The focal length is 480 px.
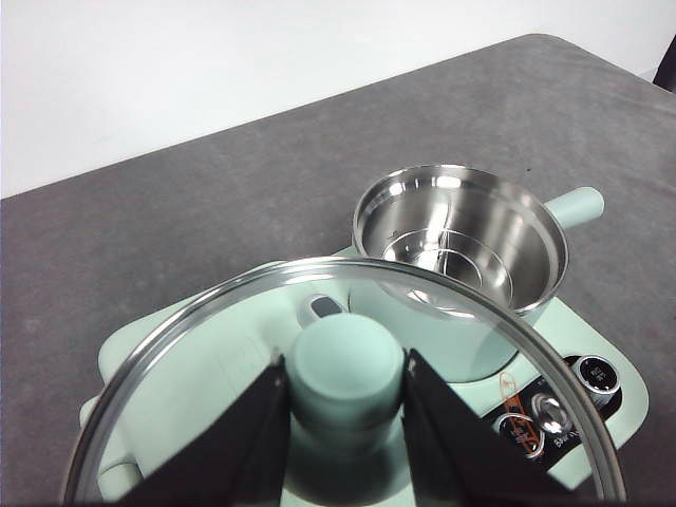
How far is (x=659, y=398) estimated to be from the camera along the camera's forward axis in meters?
0.430

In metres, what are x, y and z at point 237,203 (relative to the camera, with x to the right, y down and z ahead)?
(-0.130, -0.061, 0.573)

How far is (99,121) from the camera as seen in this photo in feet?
1.878

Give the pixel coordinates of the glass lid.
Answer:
(211, 327)

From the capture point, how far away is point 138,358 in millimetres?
164

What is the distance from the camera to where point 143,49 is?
0.549 m

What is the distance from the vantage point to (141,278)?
492 mm

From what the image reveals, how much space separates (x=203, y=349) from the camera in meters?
0.342

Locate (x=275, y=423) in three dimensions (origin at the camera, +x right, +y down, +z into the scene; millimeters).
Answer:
(-14, 34, 95)

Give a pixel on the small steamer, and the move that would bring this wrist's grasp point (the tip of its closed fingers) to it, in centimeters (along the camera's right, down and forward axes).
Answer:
[459,238], offset (9.9, -4.3, 29.6)

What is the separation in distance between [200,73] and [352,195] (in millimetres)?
246

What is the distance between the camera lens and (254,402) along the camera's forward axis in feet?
0.308

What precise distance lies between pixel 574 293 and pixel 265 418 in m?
0.490

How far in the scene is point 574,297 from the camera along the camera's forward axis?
50.3 cm

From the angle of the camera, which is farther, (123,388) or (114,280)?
(114,280)

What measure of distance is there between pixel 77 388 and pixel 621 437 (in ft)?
1.417

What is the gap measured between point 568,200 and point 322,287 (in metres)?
0.228

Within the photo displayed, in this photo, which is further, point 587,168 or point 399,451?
point 587,168

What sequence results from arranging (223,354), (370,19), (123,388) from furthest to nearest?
(370,19) > (223,354) > (123,388)
